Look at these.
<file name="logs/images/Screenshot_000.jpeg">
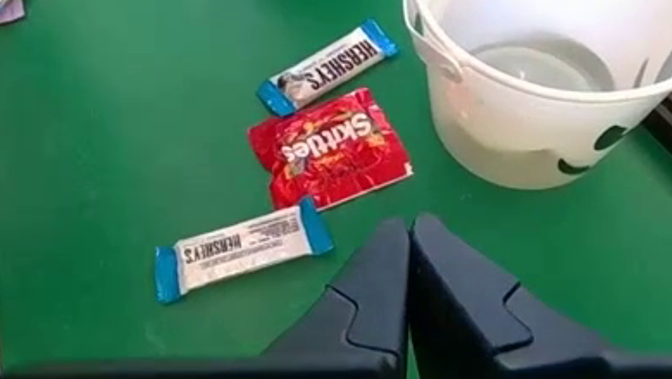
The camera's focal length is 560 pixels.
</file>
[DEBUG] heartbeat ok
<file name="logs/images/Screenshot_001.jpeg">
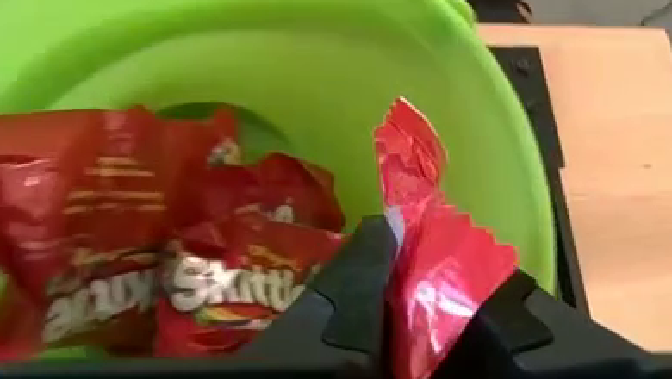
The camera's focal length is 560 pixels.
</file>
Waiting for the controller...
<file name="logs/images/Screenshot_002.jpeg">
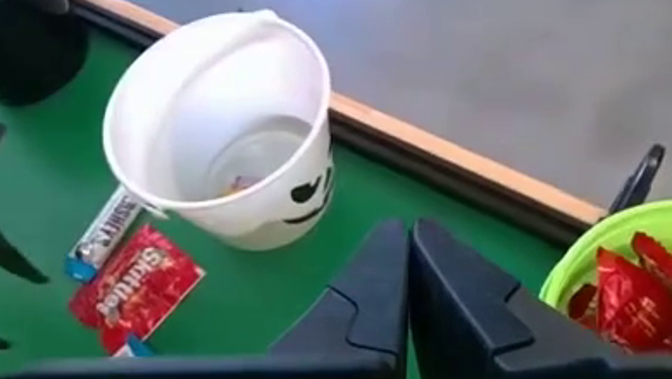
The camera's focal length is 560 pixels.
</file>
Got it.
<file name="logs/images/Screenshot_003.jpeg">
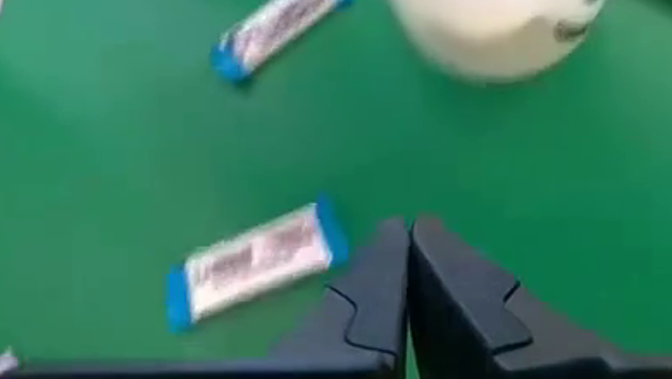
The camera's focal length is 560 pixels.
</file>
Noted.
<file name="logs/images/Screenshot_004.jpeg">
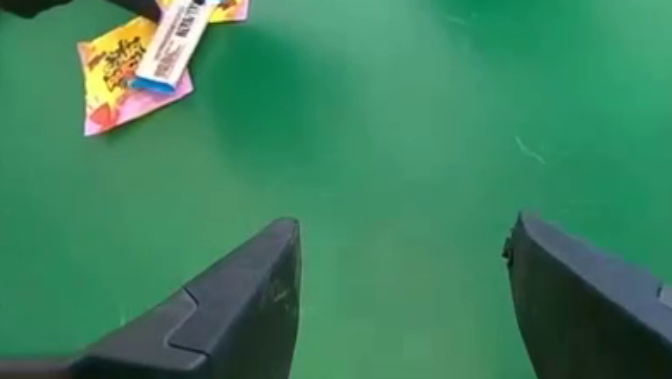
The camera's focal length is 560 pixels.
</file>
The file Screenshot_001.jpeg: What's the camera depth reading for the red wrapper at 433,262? 0.080 m or so.
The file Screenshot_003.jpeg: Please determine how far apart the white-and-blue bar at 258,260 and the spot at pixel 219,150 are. About 0.073 m.
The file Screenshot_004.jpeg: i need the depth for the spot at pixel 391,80 It's about 0.329 m away.
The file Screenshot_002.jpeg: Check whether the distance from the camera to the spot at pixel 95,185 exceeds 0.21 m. yes
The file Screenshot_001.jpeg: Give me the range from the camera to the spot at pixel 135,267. 0.135 m.
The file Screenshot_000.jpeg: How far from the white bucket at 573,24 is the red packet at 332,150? Estimated: 0.171 m.
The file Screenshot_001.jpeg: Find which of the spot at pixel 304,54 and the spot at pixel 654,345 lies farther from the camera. The spot at pixel 654,345, I'd say.
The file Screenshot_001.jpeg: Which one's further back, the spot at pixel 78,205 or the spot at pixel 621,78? the spot at pixel 621,78
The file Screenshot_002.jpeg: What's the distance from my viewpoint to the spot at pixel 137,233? 0.447 m, roughly.
